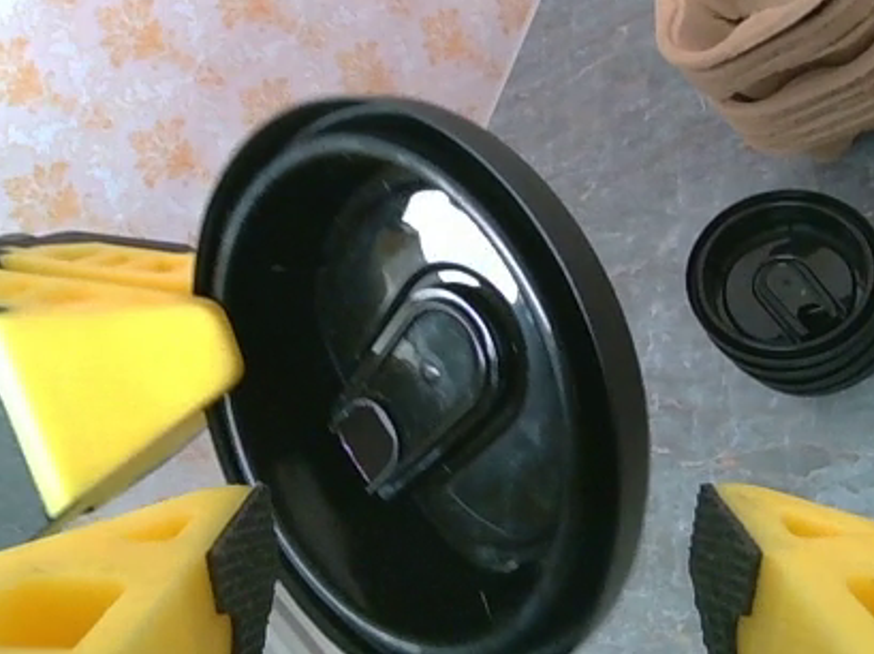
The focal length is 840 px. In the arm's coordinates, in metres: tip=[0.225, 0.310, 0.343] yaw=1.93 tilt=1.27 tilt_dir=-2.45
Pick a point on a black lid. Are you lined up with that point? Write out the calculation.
Black lid: at (434, 411)
Going straight down, the gripper lands at: (592, 554)
Error right in the picture ≈ -0.027 m
Error up in the picture ≈ 0.027 m
Picture right, in the arm's axes = (cos(yaw), sin(yaw)) = (cos(1.93), sin(1.93)) = (-0.352, 0.936)
Picture up, in the arm's axes = (-sin(yaw), cos(yaw)) = (-0.936, -0.352)
Move = error right × picture right + error up × picture up = -0.027 × (-0.352, 0.936) + 0.027 × (-0.936, -0.352) = (-0.016, -0.035) m
New position = tip + move = (0.225, 0.310) + (-0.016, -0.035) = (0.209, 0.275) m
Distance to move = √((-0.016)² + (-0.035)²) = 0.038 m
Lined up (within 0.02 m)? 0.038 ≥ 0.02, so no
